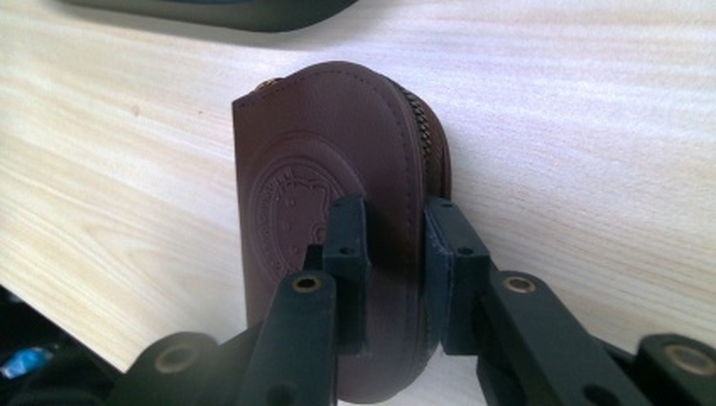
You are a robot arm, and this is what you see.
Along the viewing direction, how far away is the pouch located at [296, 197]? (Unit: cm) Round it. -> ~12 cm
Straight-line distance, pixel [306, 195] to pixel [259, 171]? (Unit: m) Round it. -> ~0.02 m
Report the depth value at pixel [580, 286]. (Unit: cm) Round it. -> ~13 cm
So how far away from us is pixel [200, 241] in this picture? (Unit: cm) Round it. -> ~19 cm
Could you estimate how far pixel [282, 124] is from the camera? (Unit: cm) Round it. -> ~12 cm
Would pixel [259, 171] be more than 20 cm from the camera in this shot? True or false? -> false
